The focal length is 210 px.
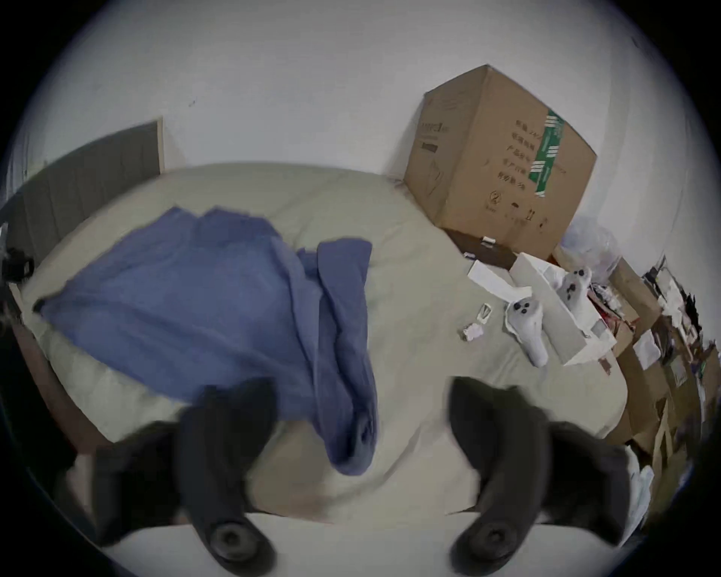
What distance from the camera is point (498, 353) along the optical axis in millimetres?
255

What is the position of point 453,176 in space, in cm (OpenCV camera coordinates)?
(25.0, -30.2, 48.6)

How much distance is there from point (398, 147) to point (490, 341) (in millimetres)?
1027

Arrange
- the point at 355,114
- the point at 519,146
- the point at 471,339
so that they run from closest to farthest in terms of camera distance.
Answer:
1. the point at 471,339
2. the point at 519,146
3. the point at 355,114

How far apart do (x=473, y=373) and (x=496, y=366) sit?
4.5 cm

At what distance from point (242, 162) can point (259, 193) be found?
2.079 ft

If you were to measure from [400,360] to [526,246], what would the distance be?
686mm

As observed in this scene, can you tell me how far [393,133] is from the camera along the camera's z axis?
0.875 meters

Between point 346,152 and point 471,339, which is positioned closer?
point 471,339

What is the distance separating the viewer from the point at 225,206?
448 millimetres

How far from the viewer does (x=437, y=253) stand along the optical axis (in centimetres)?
43.9

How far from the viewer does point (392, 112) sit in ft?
2.628

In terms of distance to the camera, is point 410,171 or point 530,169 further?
point 410,171

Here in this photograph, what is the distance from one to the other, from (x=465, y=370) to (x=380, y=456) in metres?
0.146

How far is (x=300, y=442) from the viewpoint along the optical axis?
0.150 m

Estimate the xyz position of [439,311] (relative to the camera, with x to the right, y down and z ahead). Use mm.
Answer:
(117, 34, 303)

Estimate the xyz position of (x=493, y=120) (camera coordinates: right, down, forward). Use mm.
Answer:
(337, -426, 358)

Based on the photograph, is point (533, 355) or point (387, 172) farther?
point (387, 172)

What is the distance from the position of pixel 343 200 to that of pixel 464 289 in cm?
41.5

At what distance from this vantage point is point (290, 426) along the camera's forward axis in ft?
0.526

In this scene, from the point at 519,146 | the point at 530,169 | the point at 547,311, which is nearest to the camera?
the point at 547,311

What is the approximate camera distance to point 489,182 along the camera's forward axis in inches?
18.56

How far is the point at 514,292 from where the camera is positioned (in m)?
0.364
